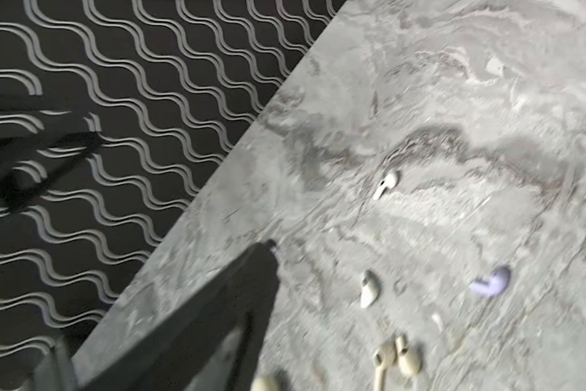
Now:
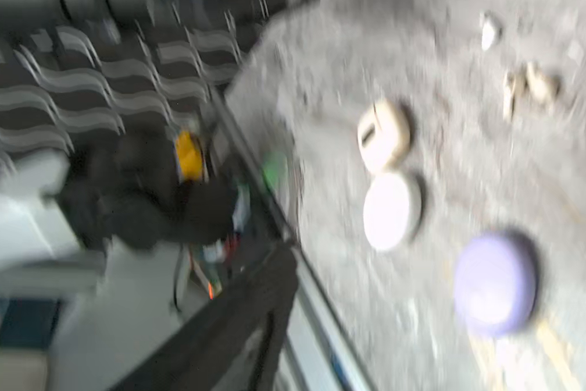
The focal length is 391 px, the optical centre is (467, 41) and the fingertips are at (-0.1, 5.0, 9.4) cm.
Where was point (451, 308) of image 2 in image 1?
out of view
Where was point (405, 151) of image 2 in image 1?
out of view
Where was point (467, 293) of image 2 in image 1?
out of view
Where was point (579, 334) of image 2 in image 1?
out of view
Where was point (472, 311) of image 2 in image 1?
out of view
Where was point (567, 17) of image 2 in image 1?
[433, 281]
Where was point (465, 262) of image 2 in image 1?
out of view
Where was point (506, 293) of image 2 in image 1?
out of view
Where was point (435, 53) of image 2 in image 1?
[319, 311]
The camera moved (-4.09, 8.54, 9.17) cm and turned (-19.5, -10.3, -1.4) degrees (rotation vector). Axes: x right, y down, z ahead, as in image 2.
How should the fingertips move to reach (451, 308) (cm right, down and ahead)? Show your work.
Same point in image 1: out of view, so can't triangulate
Depth: about 24.2 cm
Right of the camera: about -0.9 cm
Down from the camera: about 15.5 cm
From the fingertips = (right, down, depth) - fingertips = (-0.9, 15.5, 24.2) - (-0.1, 5.0, 9.4) = (-0.8, 10.5, 14.8) cm
Would the fingertips close on that exact spot? no
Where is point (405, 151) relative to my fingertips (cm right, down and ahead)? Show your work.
Same point in image 1: out of view, so can't triangulate
Depth: about 31.5 cm
Right of the camera: about -5.0 cm
Down from the camera: about 8.3 cm
From the fingertips = (right, down, depth) - fingertips = (-5.0, 8.3, 31.5) - (-0.1, 5.0, 9.4) = (-4.9, 3.3, 22.1) cm
Would the fingertips close on that exact spot? no
